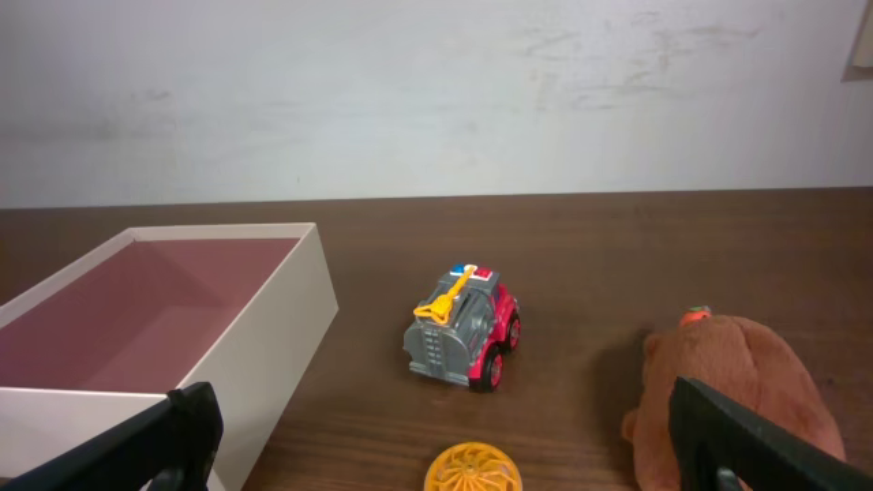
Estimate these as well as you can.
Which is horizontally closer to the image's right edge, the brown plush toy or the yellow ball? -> The brown plush toy
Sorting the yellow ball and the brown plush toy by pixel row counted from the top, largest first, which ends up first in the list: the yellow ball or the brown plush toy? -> The yellow ball
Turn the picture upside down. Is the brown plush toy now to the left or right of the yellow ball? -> Left
